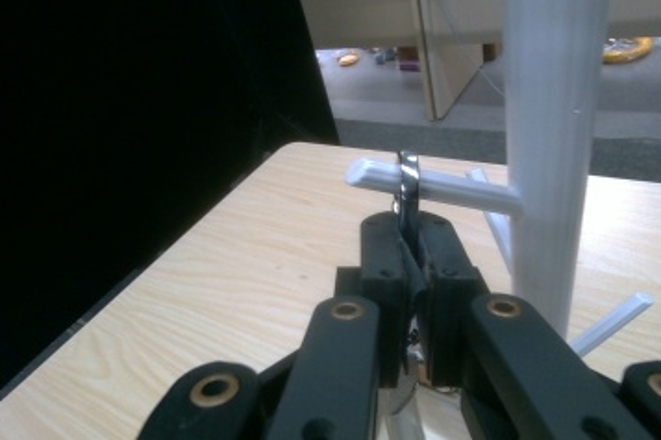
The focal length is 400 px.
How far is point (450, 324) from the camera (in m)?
0.076
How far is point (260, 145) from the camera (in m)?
1.219
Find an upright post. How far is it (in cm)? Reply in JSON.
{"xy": [550, 135], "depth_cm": 9.7}
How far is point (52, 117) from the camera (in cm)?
75.1
